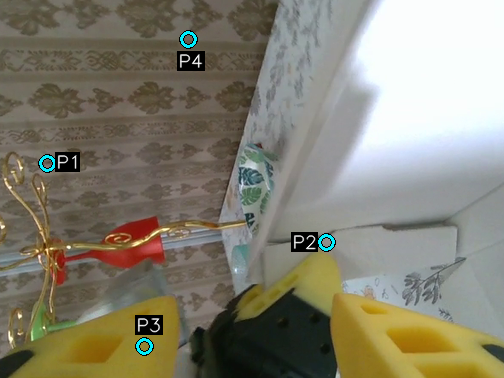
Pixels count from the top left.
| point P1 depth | 0.582 meters |
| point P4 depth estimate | 0.446 meters |
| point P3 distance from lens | 0.067 meters |
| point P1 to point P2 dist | 0.563 meters |
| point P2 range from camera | 0.199 meters |
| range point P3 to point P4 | 0.449 meters |
